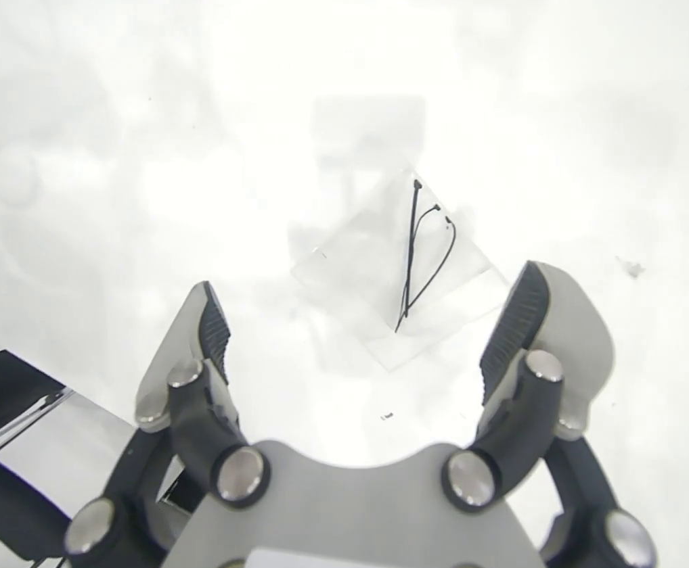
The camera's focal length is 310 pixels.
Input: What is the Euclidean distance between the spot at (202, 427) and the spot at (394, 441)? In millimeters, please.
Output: 246
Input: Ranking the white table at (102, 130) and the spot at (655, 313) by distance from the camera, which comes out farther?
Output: white table at (102, 130)
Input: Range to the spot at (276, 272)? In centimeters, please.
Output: 23.3
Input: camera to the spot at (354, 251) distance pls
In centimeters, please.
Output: 21.2
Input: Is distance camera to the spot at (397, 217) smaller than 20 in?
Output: Yes
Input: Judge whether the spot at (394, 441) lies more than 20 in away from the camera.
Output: No
